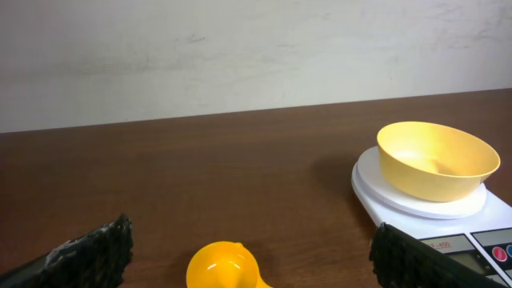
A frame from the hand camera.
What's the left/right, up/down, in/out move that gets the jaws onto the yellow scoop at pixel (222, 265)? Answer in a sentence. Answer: You'd move 32 mm to the left, 144 mm down and 103 mm forward.
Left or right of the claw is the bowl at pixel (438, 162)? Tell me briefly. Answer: Should be right.
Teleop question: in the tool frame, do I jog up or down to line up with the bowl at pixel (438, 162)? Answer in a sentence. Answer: In gripper coordinates, the vertical direction toward the bowl at pixel (438, 162) is down.
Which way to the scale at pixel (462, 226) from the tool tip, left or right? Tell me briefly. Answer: Right for the scale.
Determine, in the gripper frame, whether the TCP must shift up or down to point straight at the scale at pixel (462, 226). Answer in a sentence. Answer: To aim directly at the scale at pixel (462, 226), the end effector must shift, in its own frame, down.
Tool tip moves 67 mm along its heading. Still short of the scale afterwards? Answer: yes
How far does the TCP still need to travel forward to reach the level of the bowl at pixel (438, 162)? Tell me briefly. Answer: Looks like 222 mm.
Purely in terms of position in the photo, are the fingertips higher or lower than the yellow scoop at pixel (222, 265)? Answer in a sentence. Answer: The fingertips are higher in the photo.
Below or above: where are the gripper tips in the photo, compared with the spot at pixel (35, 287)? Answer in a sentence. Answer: The gripper tips appear above the spot at pixel (35, 287) in the photo.
